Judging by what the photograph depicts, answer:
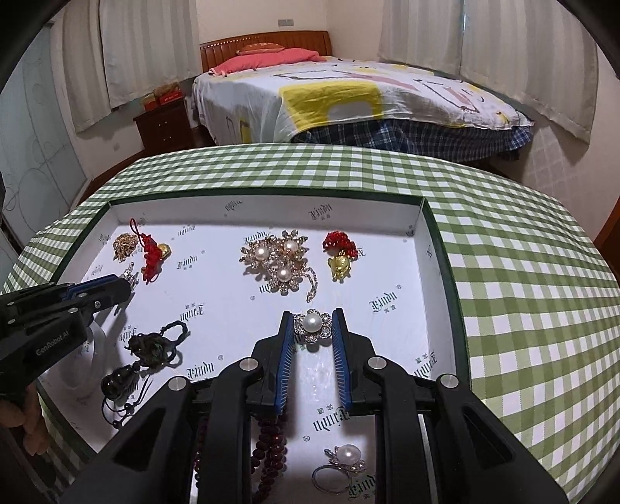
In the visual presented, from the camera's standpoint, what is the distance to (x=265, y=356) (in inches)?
3.40

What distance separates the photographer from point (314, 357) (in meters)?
0.122

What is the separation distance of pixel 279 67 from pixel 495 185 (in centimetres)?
150.1

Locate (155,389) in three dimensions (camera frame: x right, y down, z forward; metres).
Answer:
(-0.097, 0.080, 0.106)

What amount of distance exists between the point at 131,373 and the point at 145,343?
24 mm

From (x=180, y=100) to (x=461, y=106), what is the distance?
194.5cm

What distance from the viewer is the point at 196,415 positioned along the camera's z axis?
0.061 meters

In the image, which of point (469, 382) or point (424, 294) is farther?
point (424, 294)

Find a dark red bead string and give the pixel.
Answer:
[271,458]

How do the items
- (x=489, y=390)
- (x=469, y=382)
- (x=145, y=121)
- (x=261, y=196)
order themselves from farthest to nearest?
(x=145, y=121) → (x=261, y=196) → (x=489, y=390) → (x=469, y=382)

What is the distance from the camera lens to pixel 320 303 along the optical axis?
14.5cm

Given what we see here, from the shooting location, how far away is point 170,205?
0.633 ft

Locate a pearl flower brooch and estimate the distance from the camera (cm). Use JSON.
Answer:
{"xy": [311, 325], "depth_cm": 12.9}

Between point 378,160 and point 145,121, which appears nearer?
point 378,160

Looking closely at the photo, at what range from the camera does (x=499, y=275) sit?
0.150 metres

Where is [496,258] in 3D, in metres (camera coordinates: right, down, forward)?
(0.159, -0.001, 0.162)

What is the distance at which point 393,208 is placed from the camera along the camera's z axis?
166 millimetres

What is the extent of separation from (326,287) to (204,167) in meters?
0.303

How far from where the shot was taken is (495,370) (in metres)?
0.104
